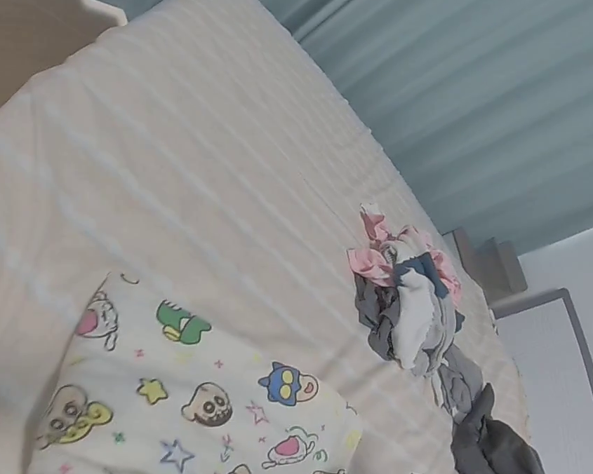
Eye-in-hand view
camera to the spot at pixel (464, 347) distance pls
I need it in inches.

It's 46.4 in away.

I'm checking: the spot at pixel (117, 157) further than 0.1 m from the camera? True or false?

True.

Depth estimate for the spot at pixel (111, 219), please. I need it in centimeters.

Roughly 30.8 cm from the viewpoint.

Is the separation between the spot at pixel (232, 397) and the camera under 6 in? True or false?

False.

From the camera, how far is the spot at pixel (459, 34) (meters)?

Maybe 1.217 m.

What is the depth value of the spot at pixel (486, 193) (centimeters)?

The spot at pixel (486, 193) sits about 174.5 cm away.

